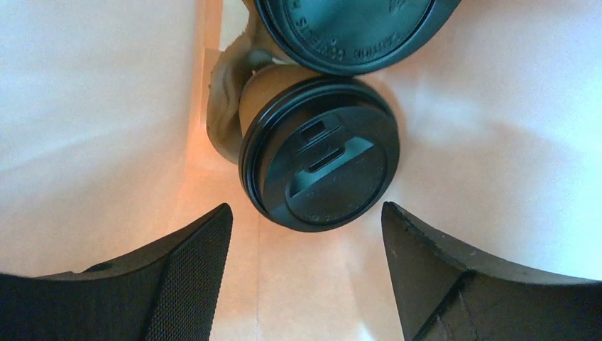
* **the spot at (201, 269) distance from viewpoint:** 106 mm
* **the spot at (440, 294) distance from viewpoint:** 84 mm
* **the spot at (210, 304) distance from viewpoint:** 115 mm
